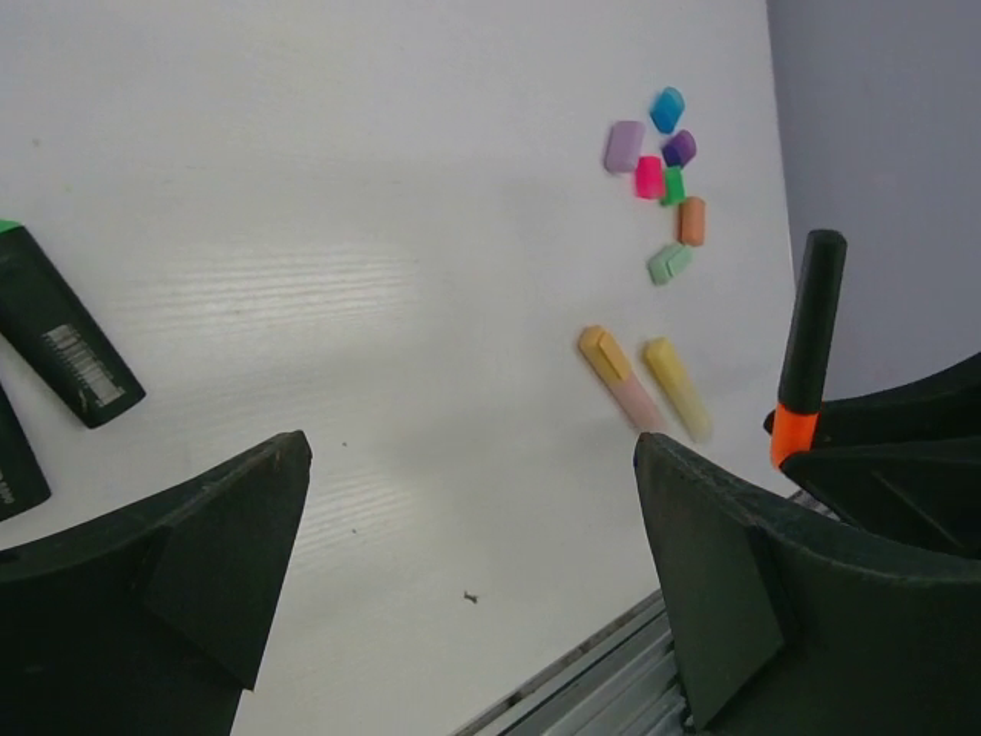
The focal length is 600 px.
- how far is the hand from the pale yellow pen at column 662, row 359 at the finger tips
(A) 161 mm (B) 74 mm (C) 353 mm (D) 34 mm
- C
